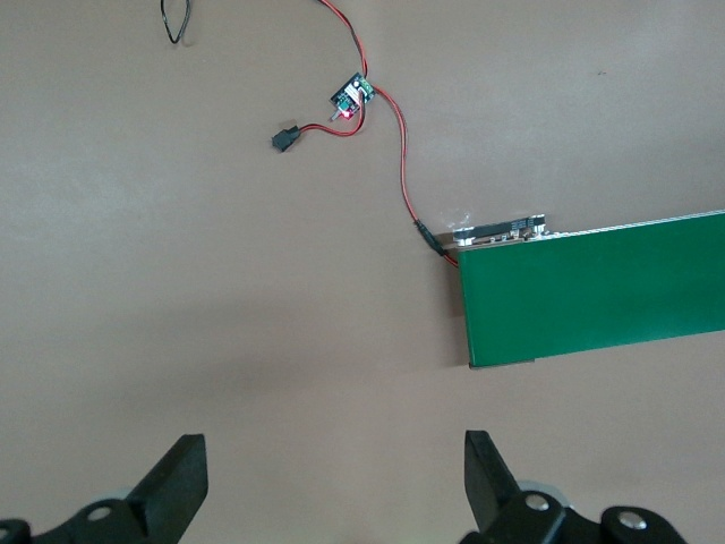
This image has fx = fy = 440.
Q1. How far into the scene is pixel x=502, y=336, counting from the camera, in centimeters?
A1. 54.7 centimeters.

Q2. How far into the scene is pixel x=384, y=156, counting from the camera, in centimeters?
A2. 58.2 centimeters.

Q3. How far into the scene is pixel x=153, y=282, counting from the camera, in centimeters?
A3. 61.0 centimeters.

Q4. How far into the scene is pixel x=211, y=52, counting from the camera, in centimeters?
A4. 56.0 centimeters.

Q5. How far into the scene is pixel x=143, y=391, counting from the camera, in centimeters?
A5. 63.6 centimeters.

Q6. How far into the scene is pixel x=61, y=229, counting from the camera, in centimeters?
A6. 59.7 centimeters.

